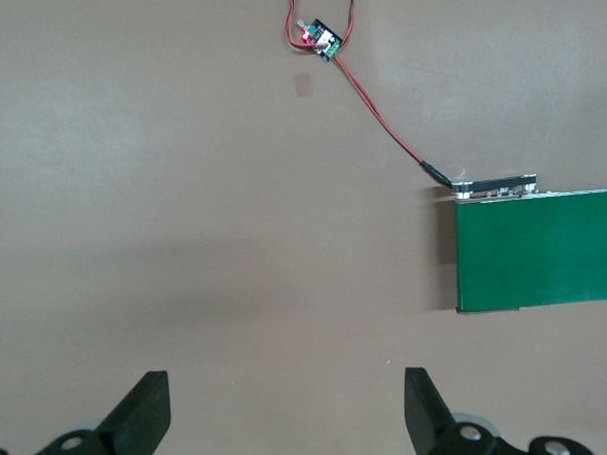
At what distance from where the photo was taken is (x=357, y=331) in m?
0.62

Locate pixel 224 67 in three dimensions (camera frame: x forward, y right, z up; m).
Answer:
(0.556, -0.110, 0.223)

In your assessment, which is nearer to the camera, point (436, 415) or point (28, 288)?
point (436, 415)

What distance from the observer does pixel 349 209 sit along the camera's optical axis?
0.58 metres

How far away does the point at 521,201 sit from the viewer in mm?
503

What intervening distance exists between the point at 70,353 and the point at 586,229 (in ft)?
2.55

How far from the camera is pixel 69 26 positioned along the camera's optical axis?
0.55 metres

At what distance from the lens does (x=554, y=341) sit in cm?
60.5

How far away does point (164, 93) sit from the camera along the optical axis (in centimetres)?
56.5

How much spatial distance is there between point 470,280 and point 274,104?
0.36 metres

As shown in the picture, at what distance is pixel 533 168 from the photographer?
562 millimetres

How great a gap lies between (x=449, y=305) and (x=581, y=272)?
180mm

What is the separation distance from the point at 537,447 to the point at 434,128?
517 mm

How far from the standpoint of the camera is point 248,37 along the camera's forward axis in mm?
548

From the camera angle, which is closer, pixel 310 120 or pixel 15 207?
pixel 310 120

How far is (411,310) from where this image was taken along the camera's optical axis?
0.61m

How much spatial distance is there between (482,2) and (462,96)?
12.4 centimetres

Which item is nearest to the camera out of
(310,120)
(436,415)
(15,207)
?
(436,415)

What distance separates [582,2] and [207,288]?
0.66 meters

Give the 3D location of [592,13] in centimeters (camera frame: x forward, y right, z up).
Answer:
(52.3, 38.8, 28.8)

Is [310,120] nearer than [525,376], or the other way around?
[310,120]

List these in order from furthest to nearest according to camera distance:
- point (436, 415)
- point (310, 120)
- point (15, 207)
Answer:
point (15, 207) > point (310, 120) > point (436, 415)

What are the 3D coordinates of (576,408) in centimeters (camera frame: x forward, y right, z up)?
(62.3, 43.9, -29.0)
